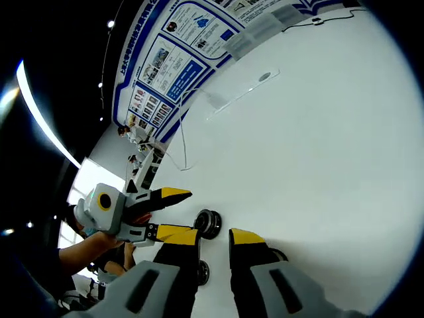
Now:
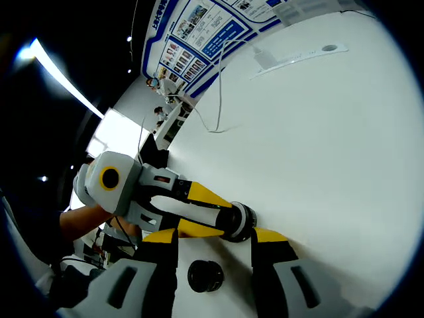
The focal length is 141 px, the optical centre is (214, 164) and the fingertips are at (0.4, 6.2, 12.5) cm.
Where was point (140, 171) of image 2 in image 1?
[125, 199]
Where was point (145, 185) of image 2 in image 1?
[130, 206]
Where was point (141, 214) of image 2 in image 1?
[130, 230]
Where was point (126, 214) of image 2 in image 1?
[118, 232]
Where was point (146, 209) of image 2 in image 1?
[133, 226]
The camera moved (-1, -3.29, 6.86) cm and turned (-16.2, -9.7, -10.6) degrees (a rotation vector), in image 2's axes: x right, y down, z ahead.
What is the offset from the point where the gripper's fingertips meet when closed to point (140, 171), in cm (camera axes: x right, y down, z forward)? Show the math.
Same point in image 1: (125, 199)
Lens distortion: too large to triangulate
Estimated depth ≈ 16.2 cm
Right of the camera ≈ -9.5 cm
Down from the camera ≈ 1.0 cm
From the fingertips = (right, down, depth) - fingertips = (-9.5, 1.0, 16.2) - (0.4, 6.2, 12.5) = (-9.9, -5.2, 3.7) cm
Would the fingertips close on that exact spot? no
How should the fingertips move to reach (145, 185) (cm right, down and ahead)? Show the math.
Same point in image 1: (130, 206)
Lens distortion: too large to triangulate
Estimated depth ≈ 15.5 cm
Right of the camera ≈ -8.4 cm
Down from the camera ≈ 2.6 cm
From the fingertips = (right, down, depth) - fingertips = (-8.4, 2.6, 15.5) - (0.4, 6.2, 12.5) = (-8.8, -3.6, 3.0) cm
Would the fingertips close on that exact spot? no
